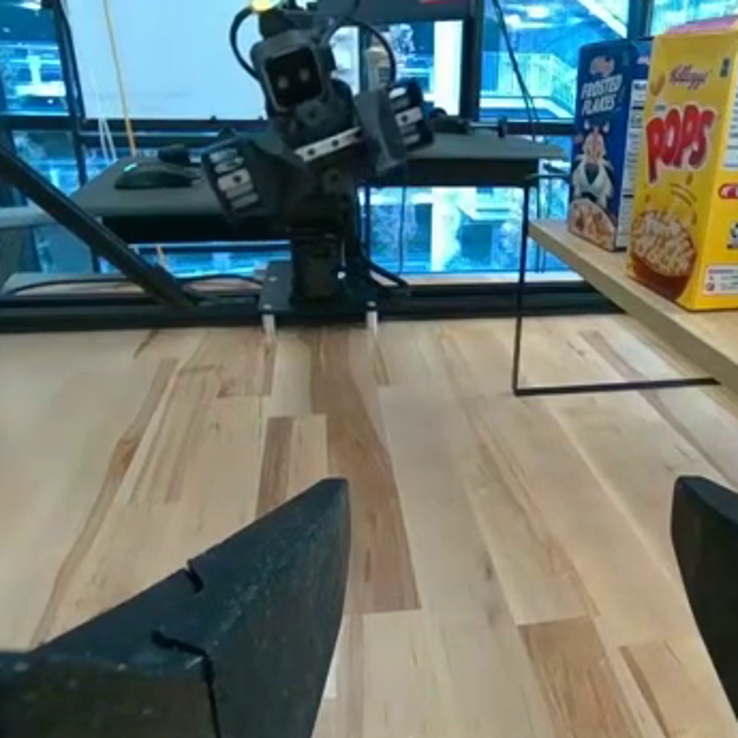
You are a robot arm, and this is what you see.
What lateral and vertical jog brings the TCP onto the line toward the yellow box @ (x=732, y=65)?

10.4 cm to the right; 7.9 cm up.

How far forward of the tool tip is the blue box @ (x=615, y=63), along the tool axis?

37.4 cm.

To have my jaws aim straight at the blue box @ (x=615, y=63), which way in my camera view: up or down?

Up.

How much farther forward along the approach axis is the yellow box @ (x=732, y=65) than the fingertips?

21.5 cm.

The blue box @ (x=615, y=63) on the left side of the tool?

Nope.

